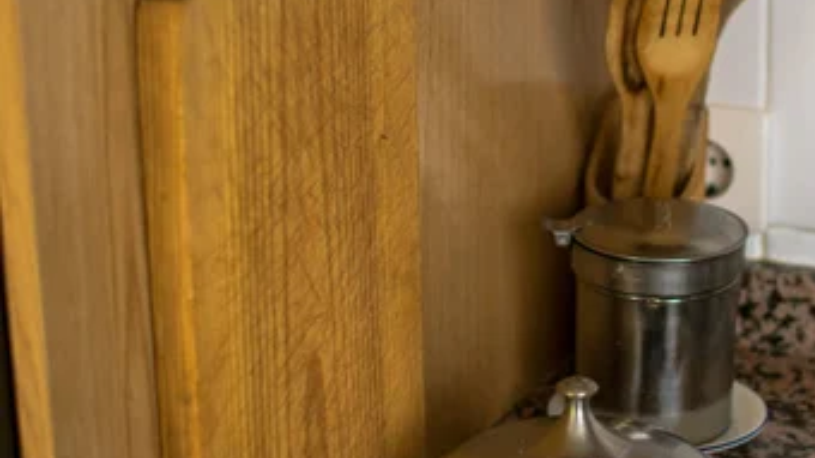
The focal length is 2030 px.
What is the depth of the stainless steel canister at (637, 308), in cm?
124.3
